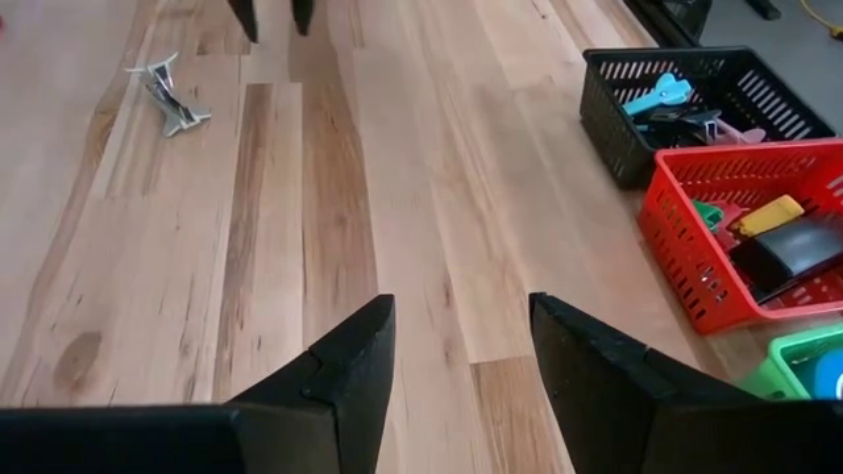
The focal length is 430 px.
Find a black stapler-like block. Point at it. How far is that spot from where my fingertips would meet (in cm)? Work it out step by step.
Where the fingertips would meet: at (470, 310), depth ≈ 10.9 cm
Black stapler-like block: at (777, 257), depth ≈ 21.7 cm
Forward = object depth - fingertip depth = 21.7 - 10.9 = 10.8 cm
Right of the fingertips ≈ 16.8 cm
Down from the fingertips ≈ -0.8 cm
Straight-line distance = √(forward² + right² + down²) = √(10.8² + 16.8² + (-0.8)²) = 20.0 cm
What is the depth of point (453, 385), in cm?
22.6
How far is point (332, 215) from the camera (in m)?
0.281
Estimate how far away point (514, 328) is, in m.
0.248
